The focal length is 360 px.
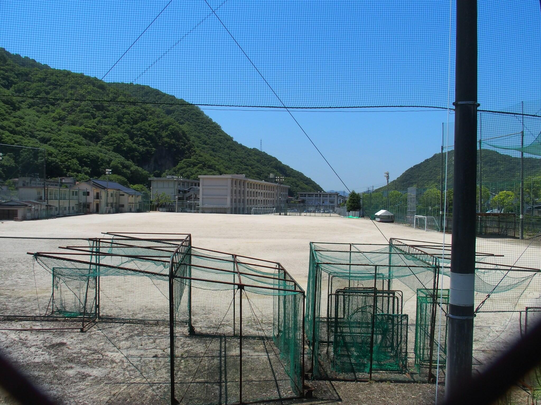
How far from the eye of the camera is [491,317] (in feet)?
25.3

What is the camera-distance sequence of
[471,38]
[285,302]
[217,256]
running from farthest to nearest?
1. [217,256]
2. [285,302]
3. [471,38]

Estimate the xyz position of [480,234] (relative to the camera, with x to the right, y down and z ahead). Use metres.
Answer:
(14.48, 2.21, 24.95)

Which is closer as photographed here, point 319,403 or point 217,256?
point 319,403

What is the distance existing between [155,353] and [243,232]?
1908 centimetres

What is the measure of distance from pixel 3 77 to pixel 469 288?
27303 millimetres

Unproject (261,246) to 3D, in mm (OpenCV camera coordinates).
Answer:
(-425, 2163, 17922)

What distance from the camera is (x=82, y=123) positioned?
71688 millimetres

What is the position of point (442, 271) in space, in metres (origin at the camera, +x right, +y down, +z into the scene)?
(1.50, 0.60, 3.14)

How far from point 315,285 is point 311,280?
1833mm

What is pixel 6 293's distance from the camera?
8.60 metres

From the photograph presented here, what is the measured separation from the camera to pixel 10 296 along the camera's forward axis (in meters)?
8.38

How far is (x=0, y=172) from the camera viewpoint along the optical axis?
3638 centimetres

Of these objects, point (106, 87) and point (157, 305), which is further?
point (157, 305)

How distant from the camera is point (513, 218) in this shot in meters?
24.5

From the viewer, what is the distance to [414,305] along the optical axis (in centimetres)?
876

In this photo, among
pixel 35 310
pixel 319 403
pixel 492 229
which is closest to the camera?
pixel 319 403

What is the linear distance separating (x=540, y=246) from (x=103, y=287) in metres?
19.2

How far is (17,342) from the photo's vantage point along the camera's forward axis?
19.2 ft

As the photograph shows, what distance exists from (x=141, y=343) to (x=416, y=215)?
3349 cm

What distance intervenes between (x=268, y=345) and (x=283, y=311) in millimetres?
741

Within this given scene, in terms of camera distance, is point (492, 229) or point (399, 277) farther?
point (492, 229)

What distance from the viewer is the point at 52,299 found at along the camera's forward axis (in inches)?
289
